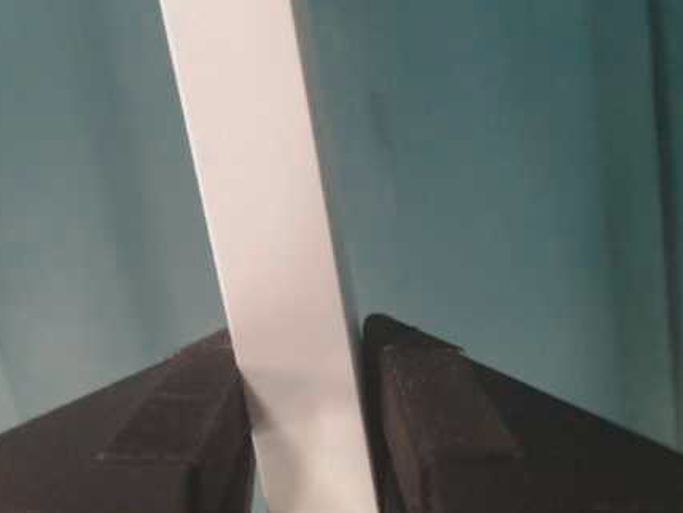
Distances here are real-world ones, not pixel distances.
A straight line from point column 387, row 217 to point column 126, row 211 would be 0.126 metres long.
A straight line from point column 215, row 83 to point column 643, row 416 would be 0.445 metres long.
A straight line from point column 478, row 23 to point column 62, row 241 would be 0.222 metres long.
From the lens, point column 215, row 83 is about 0.117 metres away.
The image puts point column 478, row 23 at a depth of 0.464 metres.
Looking through the camera, point column 413, row 215 is about 0.493 metres away.
